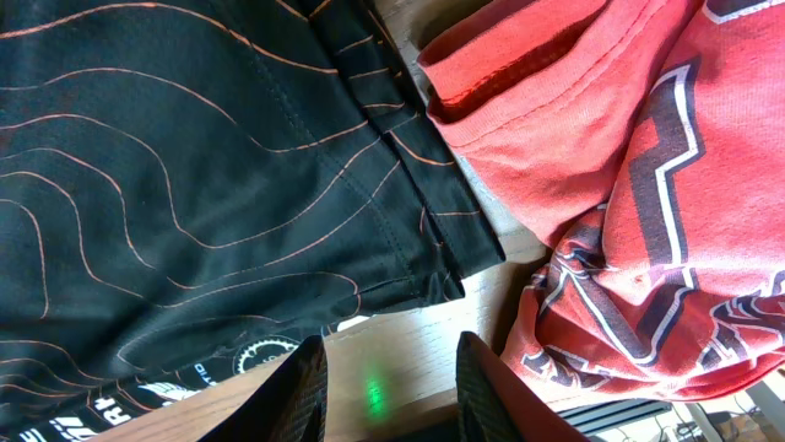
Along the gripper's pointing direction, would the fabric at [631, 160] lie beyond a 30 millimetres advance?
yes
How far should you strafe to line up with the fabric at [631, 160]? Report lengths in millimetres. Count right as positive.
80
